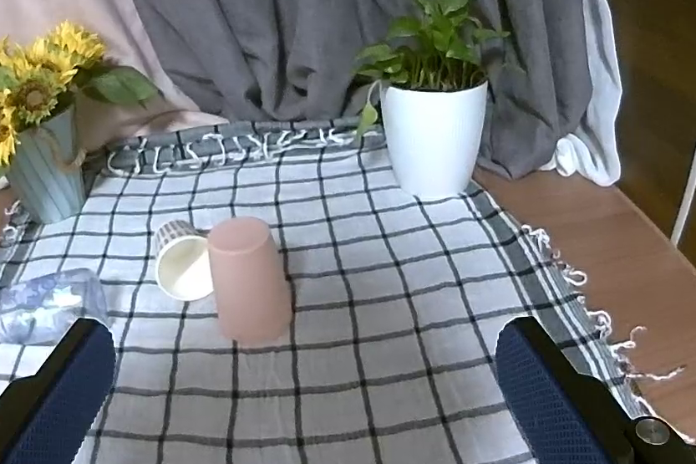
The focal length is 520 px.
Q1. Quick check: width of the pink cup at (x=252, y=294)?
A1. 0.065 metres

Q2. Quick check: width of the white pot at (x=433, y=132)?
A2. 0.120 metres

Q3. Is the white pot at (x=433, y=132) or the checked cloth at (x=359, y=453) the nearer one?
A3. The checked cloth

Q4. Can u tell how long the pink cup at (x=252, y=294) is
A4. 0.124 metres

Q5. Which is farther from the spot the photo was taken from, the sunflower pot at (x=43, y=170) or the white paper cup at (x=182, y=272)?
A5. The sunflower pot

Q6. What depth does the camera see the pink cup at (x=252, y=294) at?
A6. 0.452 metres

